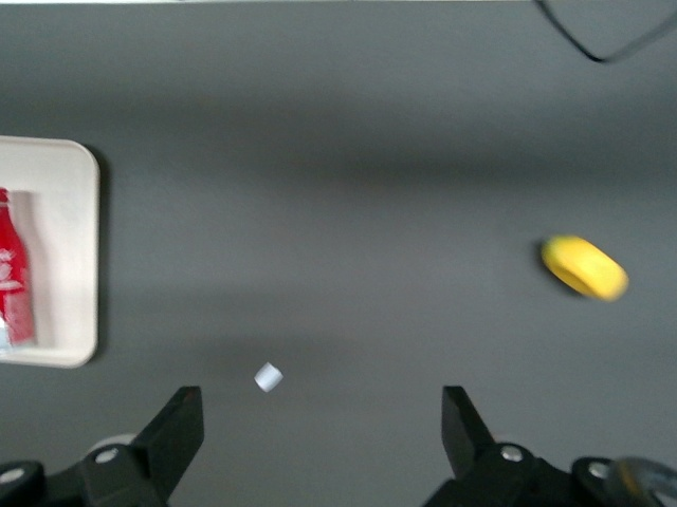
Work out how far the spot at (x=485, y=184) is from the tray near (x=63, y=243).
502 mm.
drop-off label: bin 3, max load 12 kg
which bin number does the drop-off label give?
The label says bin 3.
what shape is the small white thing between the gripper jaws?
It's a small block, roughly a cube.
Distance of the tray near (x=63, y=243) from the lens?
485 mm.
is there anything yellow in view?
Yes, on the right side.
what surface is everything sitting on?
It's all on a plain, smooth grey surface.
